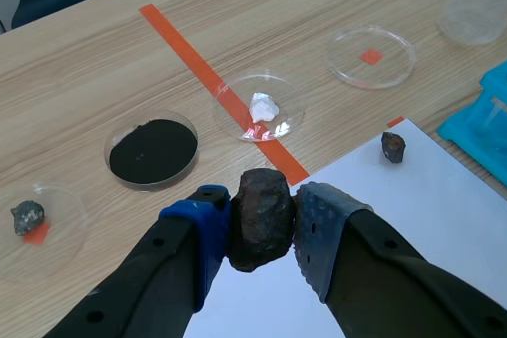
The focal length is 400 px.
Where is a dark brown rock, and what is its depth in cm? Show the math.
Location: (262, 225)
Endpoints: (259, 265), (266, 169)
Apparent size = √((266 − 259)² + (265 − 169)²) = 96 px
Physical size ≈ 3.5 cm
Distance from the camera = focal length × physical size ÷ apparent size = 400 × 3.5 ÷ 96 = 14.6 cm
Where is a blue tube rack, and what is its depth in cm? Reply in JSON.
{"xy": [502, 140], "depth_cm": 33.7}
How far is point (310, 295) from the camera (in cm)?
29.4
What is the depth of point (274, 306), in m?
0.292
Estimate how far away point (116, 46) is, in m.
0.460
